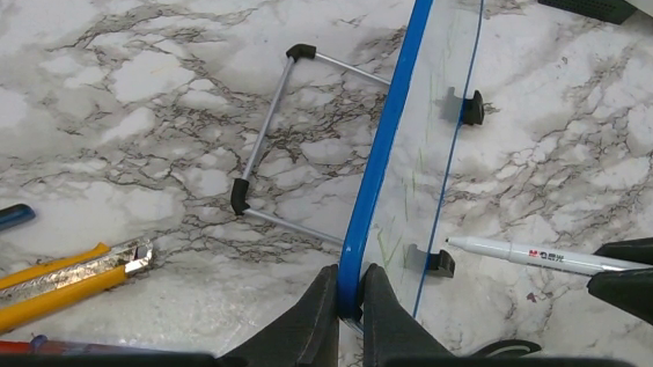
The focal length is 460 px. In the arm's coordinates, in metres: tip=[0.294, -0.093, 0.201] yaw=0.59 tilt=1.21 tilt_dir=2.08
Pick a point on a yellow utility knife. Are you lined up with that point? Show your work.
Yellow utility knife: at (35, 292)
Spot straight below the gripper: (353, 277)
Offset right in the picture ≈ -0.169 m
Offset up in the picture ≈ 0.016 m (measured in the arm's xy plane; from this camera angle, the point appears below the landing spot)
Picture right, in the arm's axes = (cos(yaw), sin(yaw)) = (cos(0.59), sin(0.59)) = (0.831, 0.556)
Picture up, in the arm's axes = (-sin(yaw), cos(yaw)) = (-0.556, 0.831)
Move = offset right * picture right + offset up * picture up = -0.169 * (0.831, 0.556) + 0.016 * (-0.556, 0.831) = (-0.149, -0.081) m
Target = tip + move = (0.294, -0.093) + (-0.149, -0.081) = (0.145, -0.174) m
Distance to move = sqrt((-0.149)^2 + (-0.081)^2) = 0.170 m
Lined up (within 0.02 m)? 0.170 >= 0.02, so no
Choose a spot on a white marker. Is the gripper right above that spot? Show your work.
White marker: at (534, 255)
Spot straight below the gripper: (353, 277)
Offset right in the picture ≈ 0.090 m
Offset up in the picture ≈ 0.021 m
Picture right, in the arm's axes = (cos(yaw), sin(yaw)) = (cos(0.59), sin(0.59)) = (0.831, 0.556)
Picture up, in the arm's axes = (-sin(yaw), cos(yaw)) = (-0.556, 0.831)
Move = offset right * picture right + offset up * picture up = 0.090 * (0.831, 0.556) + 0.021 * (-0.556, 0.831) = (0.063, 0.067) m
Target = tip + move = (0.294, -0.093) + (0.063, 0.067) = (0.357, -0.026) m
Distance to move = sqrt(0.063^2 + 0.067^2) = 0.092 m
Lined up (within 0.02 m)? 0.092 >= 0.02, so no
